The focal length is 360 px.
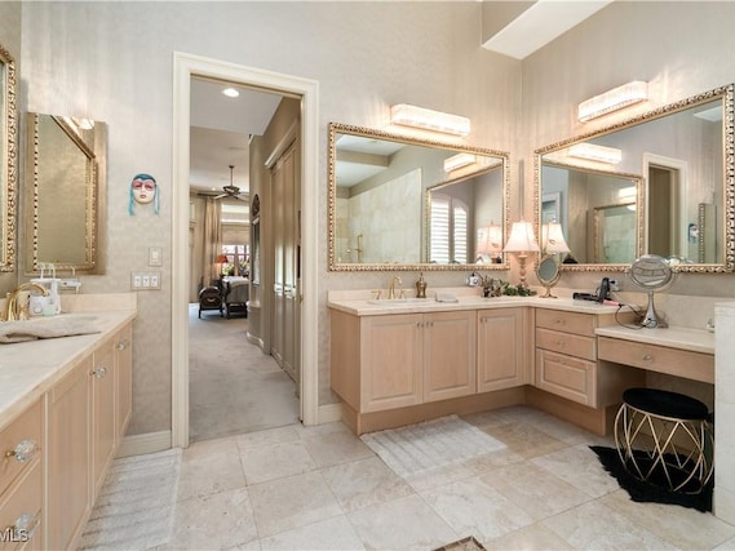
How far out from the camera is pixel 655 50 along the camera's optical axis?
8.49 ft

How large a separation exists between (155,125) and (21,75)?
0.67 metres

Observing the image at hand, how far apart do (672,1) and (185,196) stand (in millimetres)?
3474

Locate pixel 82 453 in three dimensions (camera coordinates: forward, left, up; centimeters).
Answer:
(125, 103, -64)

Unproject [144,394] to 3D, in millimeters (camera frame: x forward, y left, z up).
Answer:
(2214, 1417, -752)

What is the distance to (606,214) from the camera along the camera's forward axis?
287 centimetres

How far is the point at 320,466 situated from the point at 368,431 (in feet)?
1.69

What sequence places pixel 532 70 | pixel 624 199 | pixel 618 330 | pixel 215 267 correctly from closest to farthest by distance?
pixel 618 330, pixel 624 199, pixel 532 70, pixel 215 267

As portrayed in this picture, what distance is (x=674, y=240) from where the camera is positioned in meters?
2.46

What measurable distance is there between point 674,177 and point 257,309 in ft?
15.9

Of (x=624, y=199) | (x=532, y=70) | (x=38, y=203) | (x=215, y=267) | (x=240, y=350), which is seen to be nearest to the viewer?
(x=38, y=203)

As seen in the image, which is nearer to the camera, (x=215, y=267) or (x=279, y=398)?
(x=279, y=398)

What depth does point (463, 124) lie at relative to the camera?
10.3ft

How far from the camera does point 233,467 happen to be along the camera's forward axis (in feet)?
6.83

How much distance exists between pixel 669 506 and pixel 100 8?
4.13 metres

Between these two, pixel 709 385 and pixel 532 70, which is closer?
pixel 709 385

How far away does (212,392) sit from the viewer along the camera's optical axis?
3282mm

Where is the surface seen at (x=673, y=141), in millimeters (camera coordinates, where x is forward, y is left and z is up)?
(2487, -2036, 896)

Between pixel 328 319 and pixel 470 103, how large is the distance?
231cm

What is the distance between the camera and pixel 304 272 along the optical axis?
2.63m

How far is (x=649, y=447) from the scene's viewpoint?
94.8 inches

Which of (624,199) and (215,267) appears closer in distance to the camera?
(624,199)

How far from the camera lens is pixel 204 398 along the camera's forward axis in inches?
124
